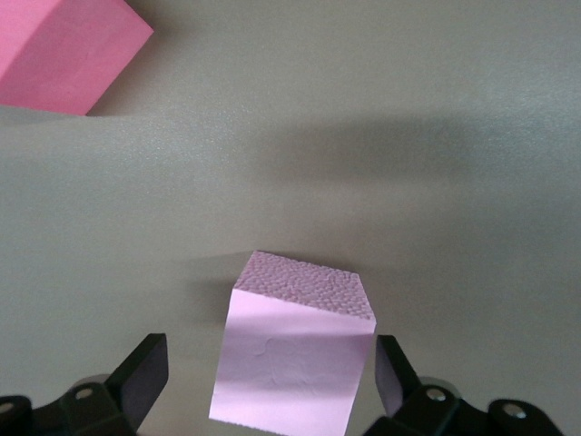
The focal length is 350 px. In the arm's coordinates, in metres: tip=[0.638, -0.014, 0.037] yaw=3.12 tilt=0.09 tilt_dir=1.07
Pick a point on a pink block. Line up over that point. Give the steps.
Pink block: at (296, 360)
Going straight down, the gripper lands at: (271, 354)
Error right in the picture ≈ 0.013 m
Error up in the picture ≈ 0.009 m
Picture right, in the arm's axes = (cos(yaw), sin(yaw)) = (cos(3.12), sin(3.12)) = (-1.000, 0.022)
Picture up, in the arm's axes = (-sin(yaw), cos(yaw)) = (-0.022, -1.000)
Move = error right × picture right + error up × picture up = 0.013 × (-1.000, 0.022) + 0.009 × (-0.022, -1.000) = (-0.013, -0.009) m
New position = tip + move = (0.638, -0.014) + (-0.013, -0.009) = (0.625, -0.023) m
Length of the move = √((-0.013)² + (-0.009)²) = 0.016 m
Lined up before moving (within 0.02 m)? 0.016 < 0.02, so yes
